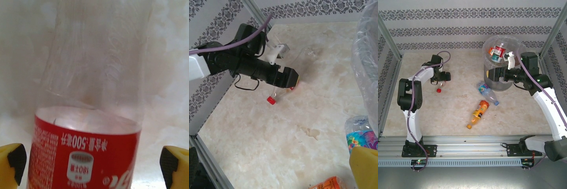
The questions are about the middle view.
Q: depth of the surface at (332,127)
A: 0.423 metres
Q: Judging by depth only, is the surface at (322,67) nearer to the viewer than the surface at (309,27)? Write 1 for yes and 0 for no.
A: 1
Q: am i right that the surface at (212,27) is further from camera than the surface at (372,112)
Write 1 for yes and 0 for no.
A: 1
Q: Can you measure the surface at (332,127) to the surface at (231,127)?
A: 0.400 metres
